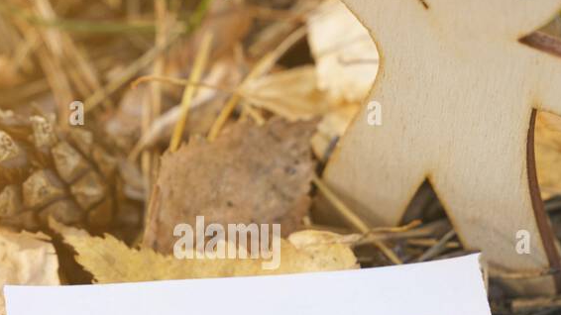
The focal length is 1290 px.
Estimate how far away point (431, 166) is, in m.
0.254
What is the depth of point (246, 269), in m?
0.251
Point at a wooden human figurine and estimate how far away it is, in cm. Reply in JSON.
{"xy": [468, 56], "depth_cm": 23.7}
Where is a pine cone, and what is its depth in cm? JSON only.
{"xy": [22, 167], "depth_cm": 25.9}
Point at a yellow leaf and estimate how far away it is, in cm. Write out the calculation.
Location: (175, 266)
Opposite edges: (80, 262), (354, 257)
Apparent span = √((354 - 80)² + (262 - 257)²) = 274 px
True span ≈ 5.3 cm
Distance = focal length × true span / apparent span = 1290 × 5.3 / 274 = 25.0 cm
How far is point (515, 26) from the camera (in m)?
0.229
